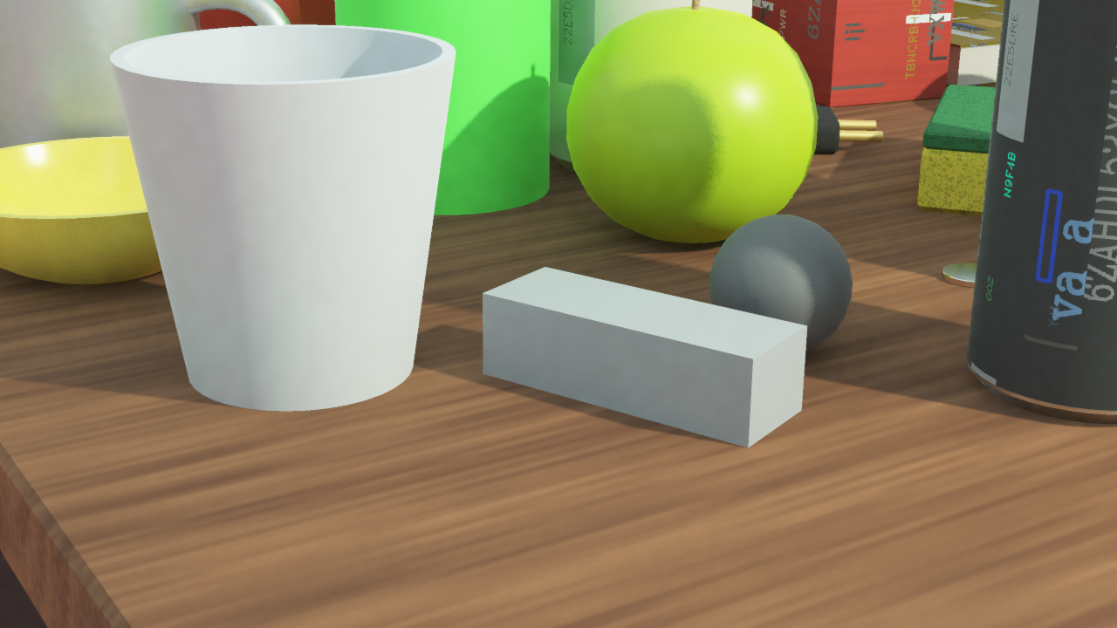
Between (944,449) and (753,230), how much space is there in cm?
7.4

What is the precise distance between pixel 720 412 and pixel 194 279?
0.121 metres

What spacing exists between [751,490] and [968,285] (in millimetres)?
154

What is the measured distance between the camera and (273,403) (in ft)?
1.149

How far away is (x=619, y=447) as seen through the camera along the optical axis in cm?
33.4

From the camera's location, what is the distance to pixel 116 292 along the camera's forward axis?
429 mm

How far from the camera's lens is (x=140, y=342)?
1.287 ft

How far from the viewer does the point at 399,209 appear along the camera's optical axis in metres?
0.342

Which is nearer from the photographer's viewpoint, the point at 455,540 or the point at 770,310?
the point at 455,540

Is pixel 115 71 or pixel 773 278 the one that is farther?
pixel 773 278

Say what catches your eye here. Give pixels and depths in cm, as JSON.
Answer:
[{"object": "ball", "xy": [784, 275], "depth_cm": 36.7}, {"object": "cup", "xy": [291, 201], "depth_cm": 32.7}]

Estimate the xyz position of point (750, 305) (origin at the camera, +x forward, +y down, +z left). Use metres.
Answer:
(0.370, -0.002, -0.046)

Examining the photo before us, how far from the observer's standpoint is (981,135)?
19.77 inches

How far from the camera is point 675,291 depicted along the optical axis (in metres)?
0.434

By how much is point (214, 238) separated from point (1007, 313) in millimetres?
179

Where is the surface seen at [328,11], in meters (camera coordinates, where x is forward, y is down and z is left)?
(0.597, -0.118, 0.090)

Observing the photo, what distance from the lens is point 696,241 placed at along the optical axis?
468mm

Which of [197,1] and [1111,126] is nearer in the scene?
[1111,126]
